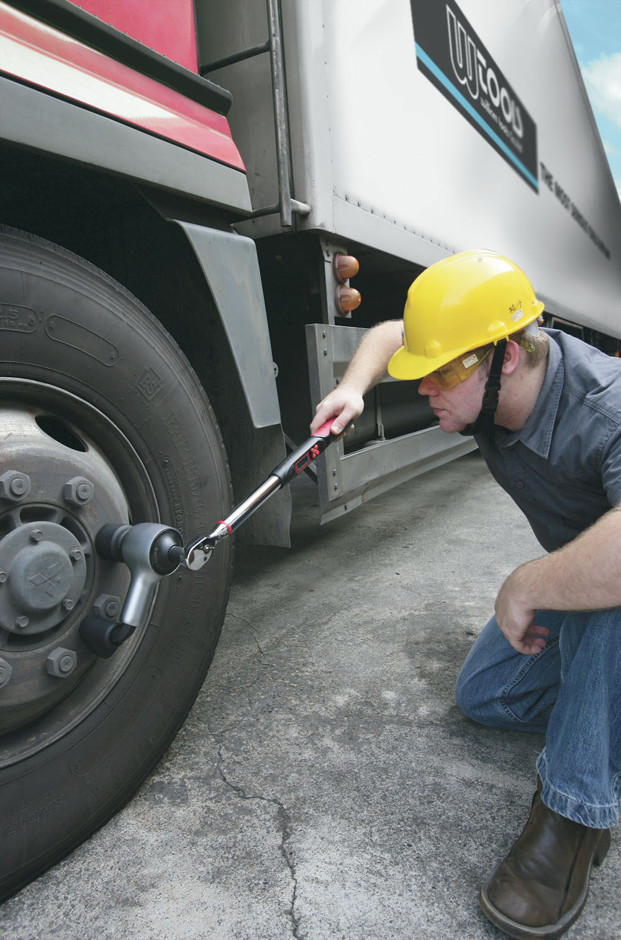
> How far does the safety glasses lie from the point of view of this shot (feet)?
From the lens, the safety glasses is about 4.8 ft away.
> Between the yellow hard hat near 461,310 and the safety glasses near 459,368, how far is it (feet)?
Measured in 3D, the distance from the safety glasses near 459,368 to the yellow hard hat near 461,310 is 0.3 ft.
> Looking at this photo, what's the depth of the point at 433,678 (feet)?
From where the picture was taken, the point at 433,678 is about 5.9 ft away.
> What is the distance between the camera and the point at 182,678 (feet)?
The distance from the camera to the point at 182,678 is 4.8 ft.
